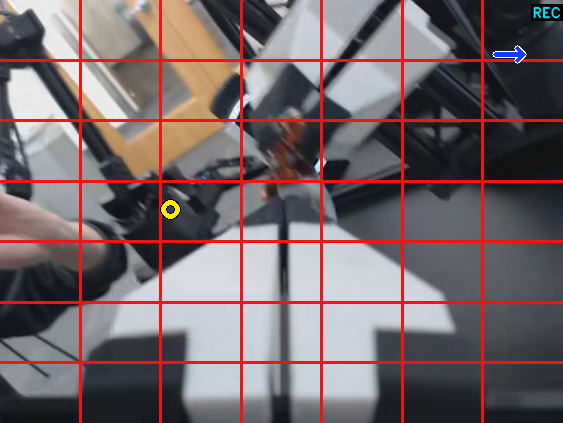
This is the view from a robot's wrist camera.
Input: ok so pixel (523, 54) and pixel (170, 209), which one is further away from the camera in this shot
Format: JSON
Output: {"value": "pixel (170, 209)"}
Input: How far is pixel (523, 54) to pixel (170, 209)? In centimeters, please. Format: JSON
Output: {"value_cm": 51.6}
